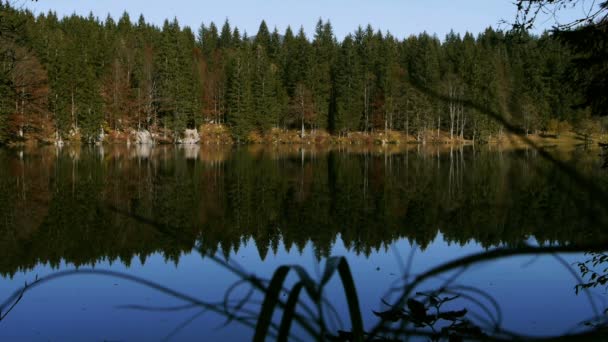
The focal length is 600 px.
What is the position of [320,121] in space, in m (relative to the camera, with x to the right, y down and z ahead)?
(2.05, -6.14, 74.75)

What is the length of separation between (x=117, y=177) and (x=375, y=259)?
58.6ft

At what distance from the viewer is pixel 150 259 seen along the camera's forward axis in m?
13.1

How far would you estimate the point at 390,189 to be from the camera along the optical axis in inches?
1016

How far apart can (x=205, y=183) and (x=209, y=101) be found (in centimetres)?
4847

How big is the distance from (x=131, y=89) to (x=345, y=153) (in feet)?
91.7

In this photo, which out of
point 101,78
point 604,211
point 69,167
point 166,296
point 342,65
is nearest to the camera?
point 604,211

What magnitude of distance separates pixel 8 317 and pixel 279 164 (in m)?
29.6

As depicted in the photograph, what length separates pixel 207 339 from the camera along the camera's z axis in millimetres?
8078

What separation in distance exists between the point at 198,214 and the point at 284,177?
36.4 feet

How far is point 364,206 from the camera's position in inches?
832

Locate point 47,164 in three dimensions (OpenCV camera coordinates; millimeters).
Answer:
(-14092, -357, 33125)

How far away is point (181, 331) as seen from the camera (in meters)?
8.47

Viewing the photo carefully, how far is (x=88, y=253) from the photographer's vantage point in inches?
521

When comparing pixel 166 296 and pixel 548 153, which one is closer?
pixel 548 153

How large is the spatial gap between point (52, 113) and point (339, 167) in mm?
32317

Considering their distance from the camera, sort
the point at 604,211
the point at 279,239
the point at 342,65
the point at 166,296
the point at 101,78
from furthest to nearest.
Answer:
the point at 342,65 → the point at 101,78 → the point at 279,239 → the point at 166,296 → the point at 604,211

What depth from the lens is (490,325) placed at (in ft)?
2.06

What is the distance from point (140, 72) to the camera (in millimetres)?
66812

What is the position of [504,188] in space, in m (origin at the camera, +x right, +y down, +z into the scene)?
(8.16, 0.71, 24.53)

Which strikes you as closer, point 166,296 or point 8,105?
point 166,296

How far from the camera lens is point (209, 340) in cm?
802

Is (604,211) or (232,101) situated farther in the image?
(232,101)
